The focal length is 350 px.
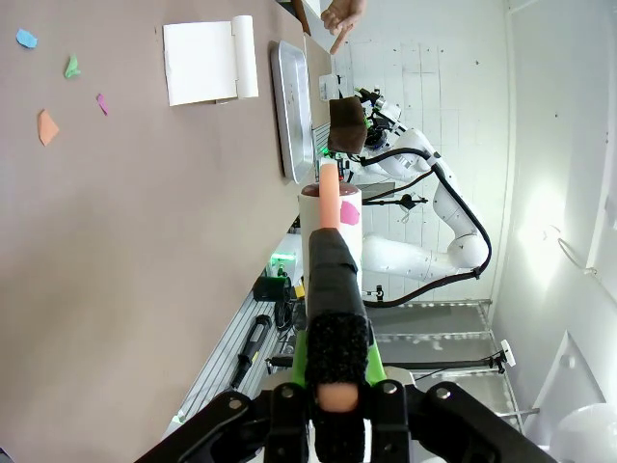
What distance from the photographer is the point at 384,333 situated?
4017 millimetres

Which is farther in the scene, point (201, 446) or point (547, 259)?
point (547, 259)

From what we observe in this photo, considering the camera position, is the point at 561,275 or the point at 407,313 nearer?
the point at 561,275

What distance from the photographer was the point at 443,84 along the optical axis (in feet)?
10.811

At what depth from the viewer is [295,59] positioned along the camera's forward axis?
939mm

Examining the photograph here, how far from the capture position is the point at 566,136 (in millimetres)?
2172

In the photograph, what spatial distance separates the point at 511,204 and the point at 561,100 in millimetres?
1557

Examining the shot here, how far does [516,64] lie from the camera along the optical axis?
2899 mm

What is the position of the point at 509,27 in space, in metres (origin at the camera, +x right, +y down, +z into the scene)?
(2.143, -2.236, 2.829)

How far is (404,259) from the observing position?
1050mm

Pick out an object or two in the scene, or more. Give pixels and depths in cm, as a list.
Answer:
- table (145,251): 33.6 cm
- scraps (46,124): 20.1 cm

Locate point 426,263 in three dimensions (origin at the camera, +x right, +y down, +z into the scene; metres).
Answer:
(0.366, 0.084, 1.048)

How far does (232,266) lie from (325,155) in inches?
76.23

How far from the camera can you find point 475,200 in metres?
3.656

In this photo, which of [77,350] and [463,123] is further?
[463,123]

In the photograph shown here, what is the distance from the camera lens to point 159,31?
12.95 inches

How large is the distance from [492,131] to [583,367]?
2.558m

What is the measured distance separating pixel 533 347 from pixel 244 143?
3293 millimetres
